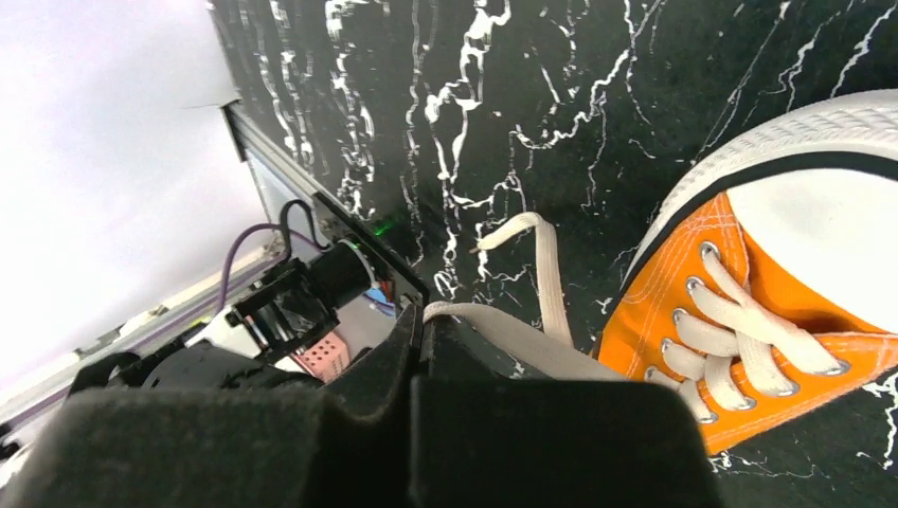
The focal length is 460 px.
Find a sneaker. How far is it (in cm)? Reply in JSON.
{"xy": [753, 322], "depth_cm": 14.8}
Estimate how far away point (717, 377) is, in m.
0.164
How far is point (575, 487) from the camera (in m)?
0.029
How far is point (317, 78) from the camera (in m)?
0.388
